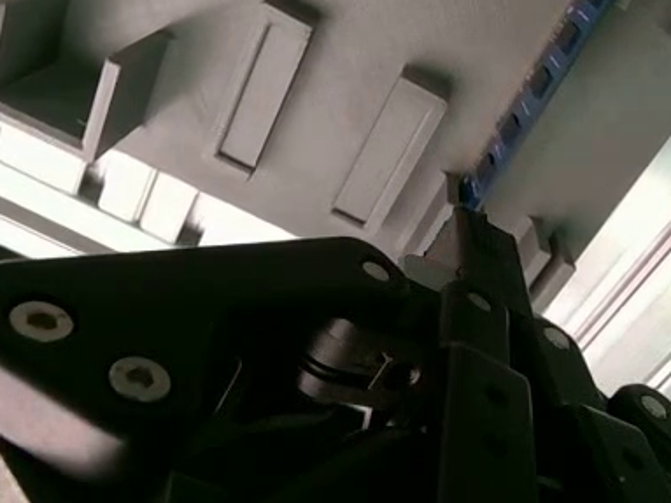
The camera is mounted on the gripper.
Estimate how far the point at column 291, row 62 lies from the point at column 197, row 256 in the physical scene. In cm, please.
13.5 cm
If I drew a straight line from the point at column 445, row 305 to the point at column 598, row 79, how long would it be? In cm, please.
14.0 cm
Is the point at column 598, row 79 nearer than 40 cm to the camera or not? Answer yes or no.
yes
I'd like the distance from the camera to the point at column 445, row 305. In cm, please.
11.6 cm
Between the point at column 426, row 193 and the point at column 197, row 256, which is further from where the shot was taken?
the point at column 426, row 193
